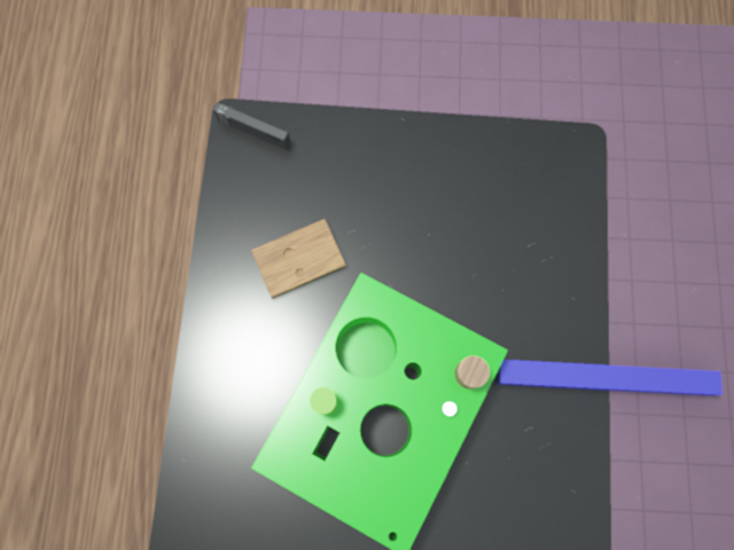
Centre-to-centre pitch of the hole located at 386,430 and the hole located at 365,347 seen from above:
7.2 centimetres
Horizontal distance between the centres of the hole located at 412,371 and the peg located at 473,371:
4.8 centimetres
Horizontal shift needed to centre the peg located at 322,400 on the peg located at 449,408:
10.5 centimetres
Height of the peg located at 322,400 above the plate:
3.1 centimetres
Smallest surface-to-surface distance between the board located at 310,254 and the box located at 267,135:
8.5 centimetres
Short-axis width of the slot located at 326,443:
1.3 centimetres
